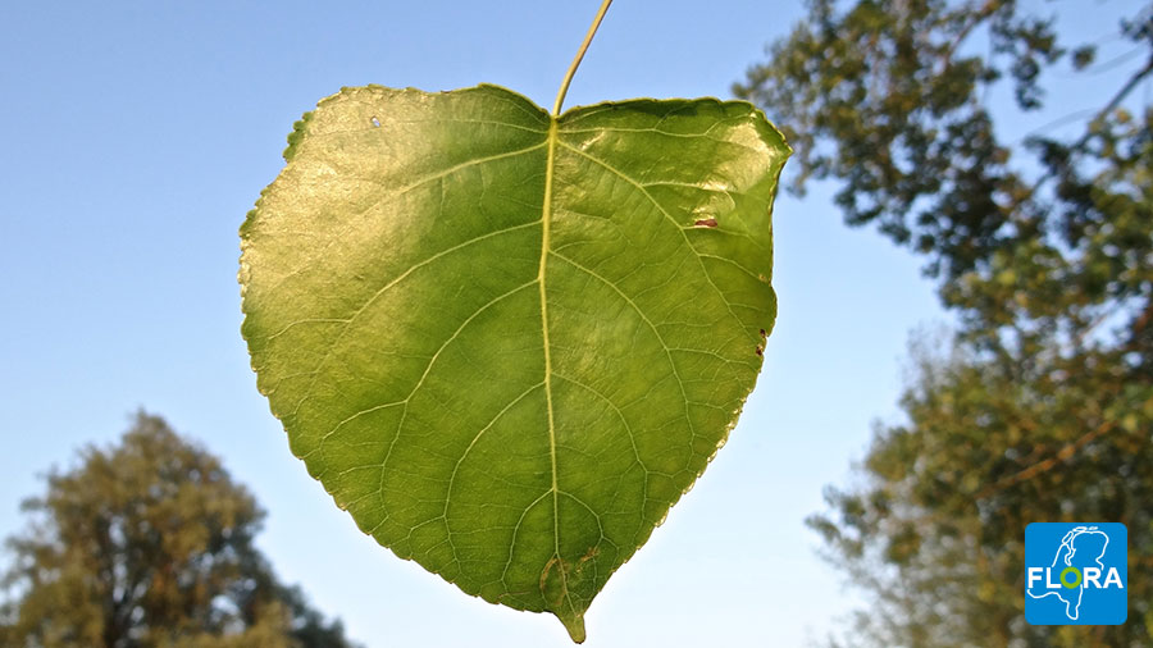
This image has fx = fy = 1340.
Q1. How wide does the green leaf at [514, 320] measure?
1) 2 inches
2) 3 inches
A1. 2)

